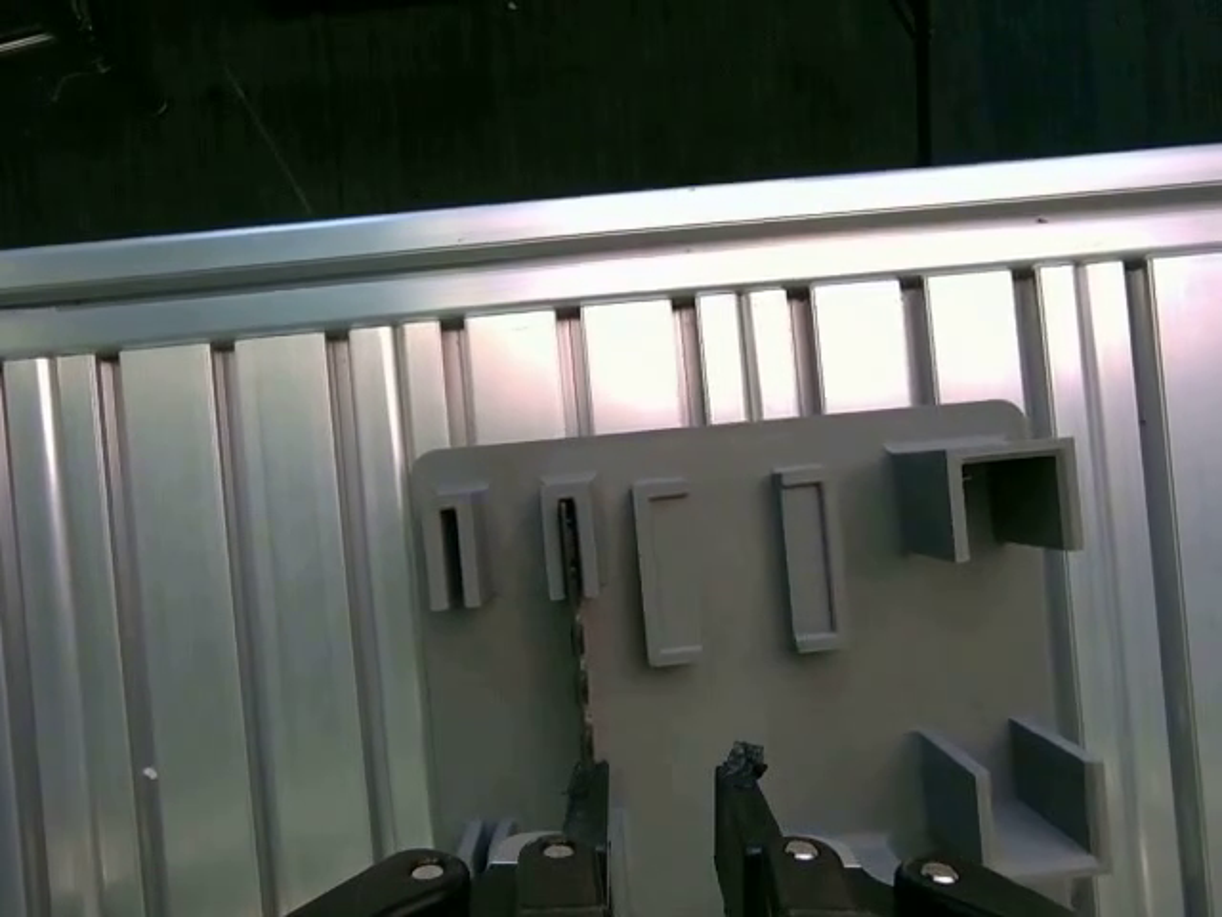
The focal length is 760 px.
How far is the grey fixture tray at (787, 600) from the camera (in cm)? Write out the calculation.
Actual span ≈ 20.9 cm
Opposite edges: (428, 695), (1047, 640)
Span in the image = √((1047 - 428)² + (695 - 640)²) = 621 px
Distance from the camera = focal length · actual span / span in the image = 760 · 20.9 / 621 = 25.6 cm
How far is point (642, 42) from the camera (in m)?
1.061
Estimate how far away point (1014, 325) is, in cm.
26.1
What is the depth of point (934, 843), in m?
0.246
